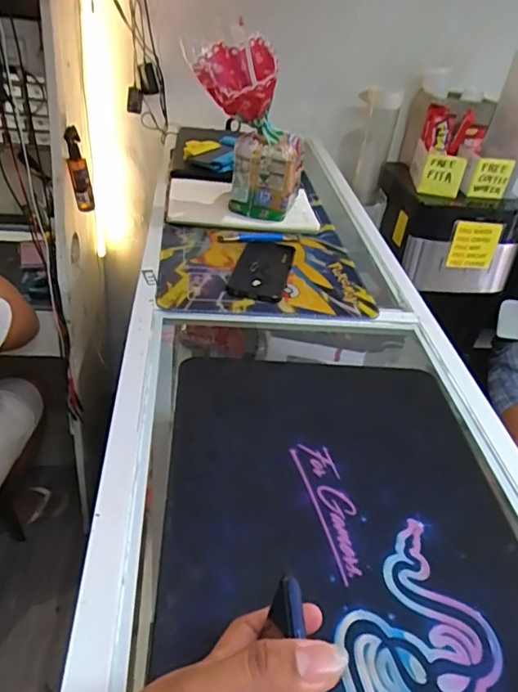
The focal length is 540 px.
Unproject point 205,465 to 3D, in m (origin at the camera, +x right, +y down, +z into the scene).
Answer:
(-0.048, 0.106, 0.479)

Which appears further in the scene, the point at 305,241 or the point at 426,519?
the point at 305,241

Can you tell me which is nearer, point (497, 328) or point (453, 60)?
point (453, 60)

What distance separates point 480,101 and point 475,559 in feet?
3.950

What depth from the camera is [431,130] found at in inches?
49.85

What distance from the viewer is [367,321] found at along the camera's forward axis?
2.355 feet

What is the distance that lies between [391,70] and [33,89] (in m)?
0.799

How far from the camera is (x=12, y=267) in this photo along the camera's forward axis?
1.179m

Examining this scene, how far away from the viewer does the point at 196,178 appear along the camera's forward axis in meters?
0.989

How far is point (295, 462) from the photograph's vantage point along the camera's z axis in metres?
0.491

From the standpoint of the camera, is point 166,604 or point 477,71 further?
point 477,71

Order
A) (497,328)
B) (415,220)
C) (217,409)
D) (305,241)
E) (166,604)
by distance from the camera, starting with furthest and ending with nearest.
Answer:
(497,328) > (415,220) > (305,241) > (217,409) > (166,604)

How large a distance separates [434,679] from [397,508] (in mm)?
136

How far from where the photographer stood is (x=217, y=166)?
1.008m

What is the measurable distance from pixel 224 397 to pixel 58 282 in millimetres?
711

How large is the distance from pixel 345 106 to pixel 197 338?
0.832 metres

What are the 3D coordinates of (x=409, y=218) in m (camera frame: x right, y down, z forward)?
(0.350, -0.295, 1.250)

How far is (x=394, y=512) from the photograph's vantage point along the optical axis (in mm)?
461

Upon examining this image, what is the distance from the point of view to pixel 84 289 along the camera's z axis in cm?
132.0

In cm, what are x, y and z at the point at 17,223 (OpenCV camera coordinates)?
(-58.9, -29.8, 131.5)

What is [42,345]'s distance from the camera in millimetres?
1141

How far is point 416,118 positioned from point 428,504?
118.3 cm

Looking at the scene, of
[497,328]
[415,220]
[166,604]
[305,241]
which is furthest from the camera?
[497,328]
